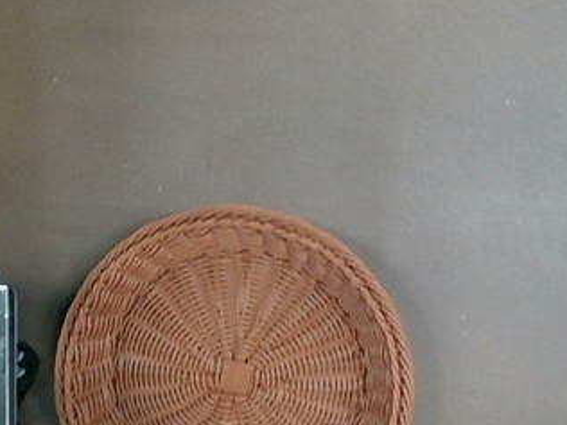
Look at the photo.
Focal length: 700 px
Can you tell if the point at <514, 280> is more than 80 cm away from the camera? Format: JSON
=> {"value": false}
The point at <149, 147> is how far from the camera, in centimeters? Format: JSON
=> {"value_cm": 60.9}
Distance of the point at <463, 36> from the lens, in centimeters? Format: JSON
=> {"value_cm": 59.6}
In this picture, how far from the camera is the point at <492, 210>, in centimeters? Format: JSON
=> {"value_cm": 59.3}
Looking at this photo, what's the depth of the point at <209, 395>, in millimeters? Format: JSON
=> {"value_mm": 586}
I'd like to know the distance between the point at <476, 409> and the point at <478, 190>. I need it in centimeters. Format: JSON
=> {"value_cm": 18.9}
